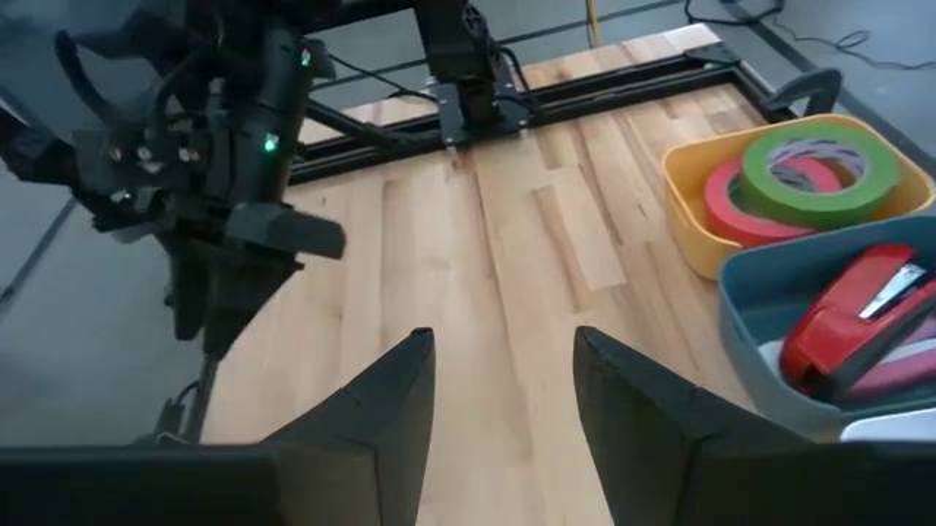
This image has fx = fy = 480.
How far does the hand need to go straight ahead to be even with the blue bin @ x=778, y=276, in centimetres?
30.0
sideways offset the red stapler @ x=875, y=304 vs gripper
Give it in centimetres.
30.5 right
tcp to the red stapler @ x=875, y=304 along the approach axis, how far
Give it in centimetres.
23.2
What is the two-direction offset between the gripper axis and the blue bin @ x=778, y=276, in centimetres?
27.4 right and 10.3 down
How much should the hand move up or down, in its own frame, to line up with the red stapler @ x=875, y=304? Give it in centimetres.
9.8 down
